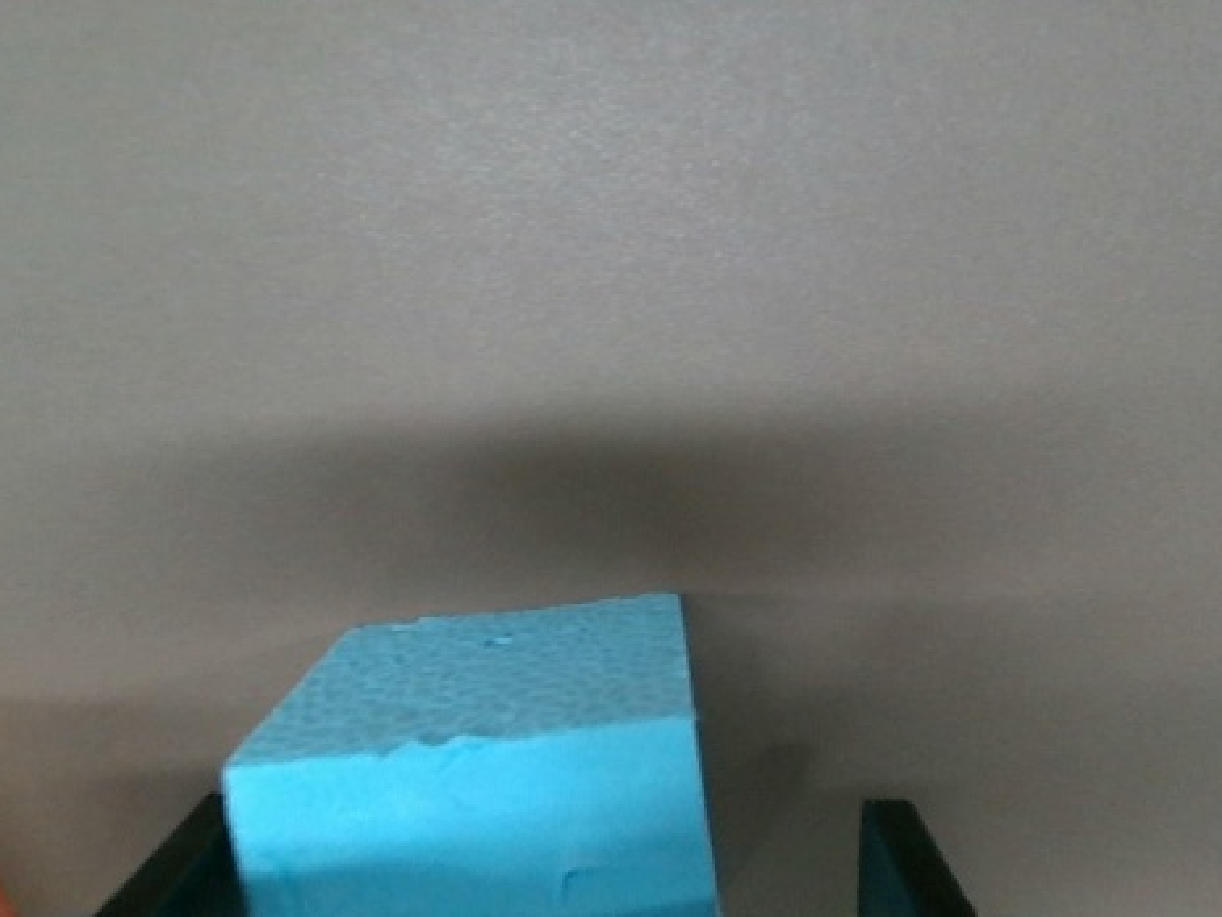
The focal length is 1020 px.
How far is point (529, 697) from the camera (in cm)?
13.7
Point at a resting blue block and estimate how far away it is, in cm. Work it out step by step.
Location: (471, 821)
Edges: (244, 872), (706, 823)
Apparent size = √((706 - 244)² + (872 - 823)²) = 465 px
Physical size ≈ 5.7 cm
Depth = focal length · physical size / apparent size = 1020 · 5.7 / 465 = 12.5 cm
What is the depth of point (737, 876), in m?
0.186
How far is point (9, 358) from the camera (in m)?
0.173
